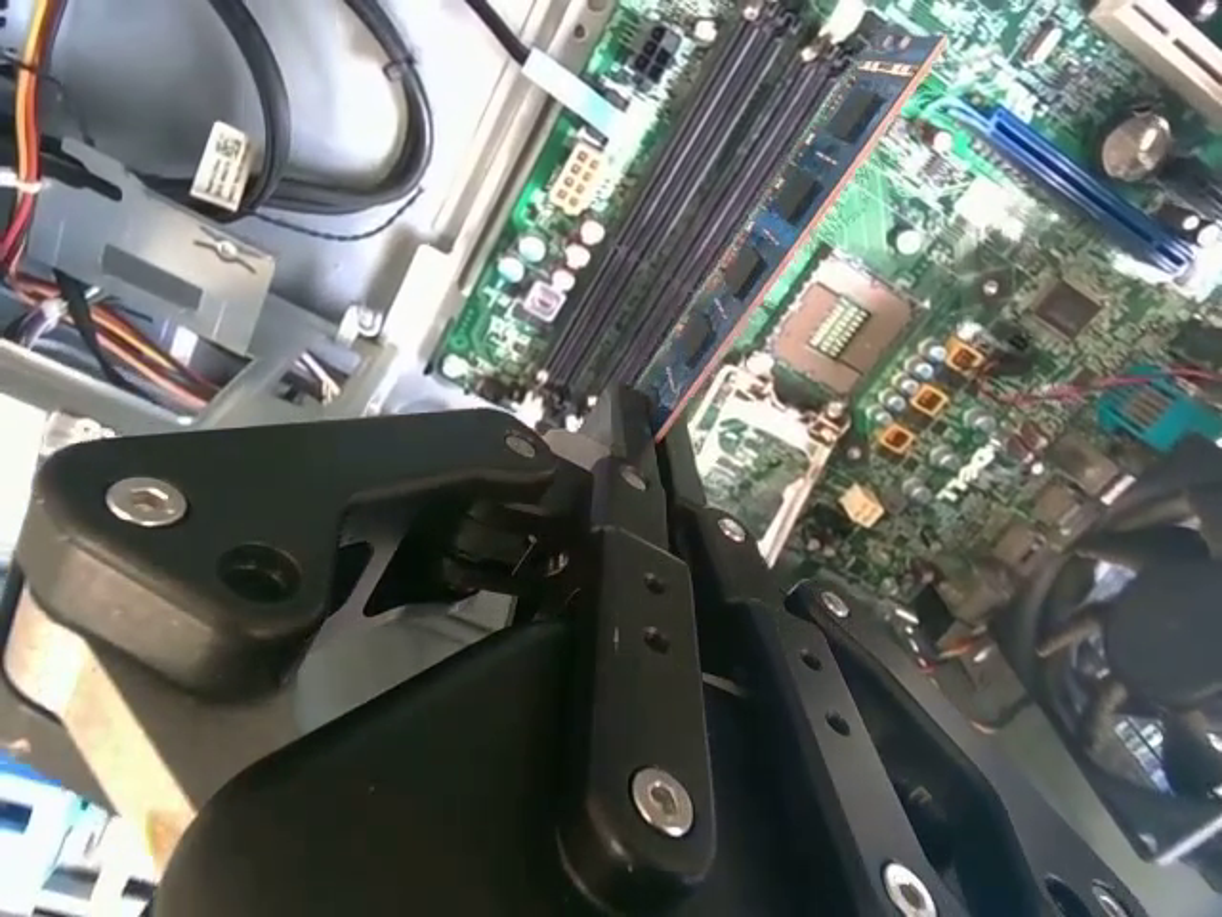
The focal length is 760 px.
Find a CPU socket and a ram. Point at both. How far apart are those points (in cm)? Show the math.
CPU socket: at (831, 325), depth ≈ 26.6 cm
Ram: at (802, 182), depth ≈ 14.0 cm
Offset in the image plane ≈ 4.3 cm
Depth offset = 26.6 − 14.0 = 12.6 cm
Straight-line distance = √(offset in the image plane² + depth offset²) = √(4.3² + 12.6²) = 13.3 cm
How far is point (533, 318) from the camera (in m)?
0.26
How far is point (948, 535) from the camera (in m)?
0.31
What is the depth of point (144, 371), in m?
0.25
